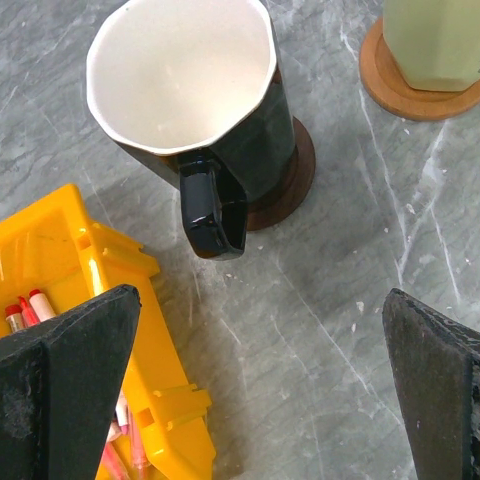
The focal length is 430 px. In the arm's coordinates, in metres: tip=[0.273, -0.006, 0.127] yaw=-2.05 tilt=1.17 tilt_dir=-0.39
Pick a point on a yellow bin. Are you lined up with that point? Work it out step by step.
Yellow bin: at (48, 250)
Going straight down, the gripper lands at: (303, 324)
Offset right in the image ≈ -0.143 m
Offset up in the image ≈ 0.039 m
Image right, in the arm's axes = (cos(yaw), sin(yaw)) = (cos(-2.05), sin(-2.05)) = (-0.461, -0.887)
Image up, in the arm's axes = (-sin(yaw), cos(yaw)) = (0.887, -0.461)
Move = offset right × image right + offset up × image up = -0.143 × (-0.461, -0.887) + 0.039 × (0.887, -0.461) = (0.101, 0.109) m
Target = tip + move = (0.273, -0.006) + (0.101, 0.109) = (0.374, 0.103) m
Distance to move = √(0.101² + 0.109²) = 0.149 m
Lined up (within 0.02 m)? 0.149 ≥ 0.02, so no
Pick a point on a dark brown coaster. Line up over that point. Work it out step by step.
Dark brown coaster: at (269, 210)
Going straight down, the gripper lands at: (303, 324)
Offset right in the image ≈ -0.019 m
Offset up in the image ≈ 0.070 m
Image right, in the arm's axes = (cos(yaw), sin(yaw)) = (cos(-2.05), sin(-2.05)) = (-0.461, -0.887)
Image up, in the arm's axes = (-sin(yaw), cos(yaw)) = (0.887, -0.461)
Move = offset right × image right + offset up × image up = -0.019 × (-0.461, -0.887) + 0.070 × (0.887, -0.461) = (0.071, -0.015) m
Target = tip + move = (0.273, -0.006) + (0.071, -0.015) = (0.344, -0.021) m
Distance to move = √(0.071² + (-0.015)²) = 0.073 m
Lined up to begin with (within 0.02 m)? 0.073 ≥ 0.02, so no
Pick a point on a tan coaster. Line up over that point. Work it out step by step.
Tan coaster: at (413, 104)
Going straight down, the gripper lands at: (303, 324)
Offset right in the image ≈ 0.072 m
Offset up in the image ≈ 0.137 m
Image right, in the arm's axes = (cos(yaw), sin(yaw)) = (cos(-2.05), sin(-2.05)) = (-0.461, -0.887)
Image up, in the arm's axes = (-sin(yaw), cos(yaw)) = (0.887, -0.461)
Move = offset right × image right + offset up × image up = 0.072 × (-0.461, -0.887) + 0.137 × (0.887, -0.461) = (0.088, -0.127) m
Target = tip + move = (0.273, -0.006) + (0.088, -0.127) = (0.361, -0.133) m
Distance to move = √(0.088² + (-0.127)²) = 0.155 m
Lined up to begin with (within 0.02 m)? 0.155 ≥ 0.02, so no
